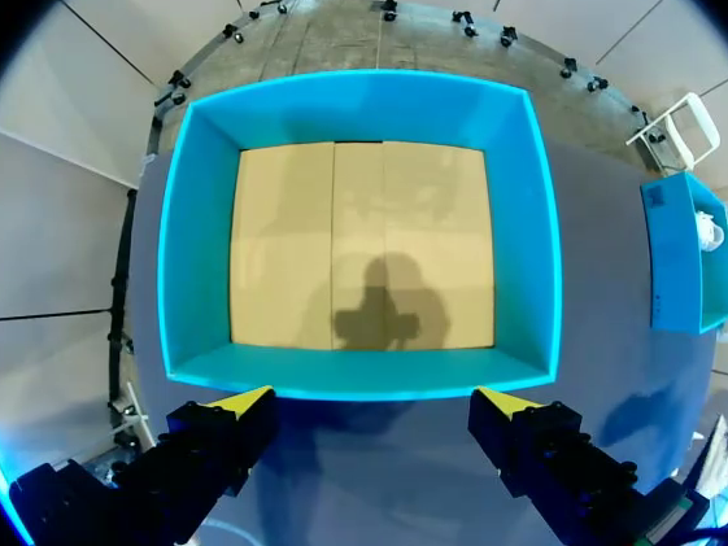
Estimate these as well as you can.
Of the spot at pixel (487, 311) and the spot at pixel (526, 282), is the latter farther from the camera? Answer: no
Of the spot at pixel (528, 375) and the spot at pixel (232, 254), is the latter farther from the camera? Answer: yes
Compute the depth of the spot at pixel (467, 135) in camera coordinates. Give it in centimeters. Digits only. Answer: 31.0
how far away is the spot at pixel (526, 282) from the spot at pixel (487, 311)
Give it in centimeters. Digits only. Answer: 8.9
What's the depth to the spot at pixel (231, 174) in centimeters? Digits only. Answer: 34.0
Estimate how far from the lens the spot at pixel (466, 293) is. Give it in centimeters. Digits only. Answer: 33.2
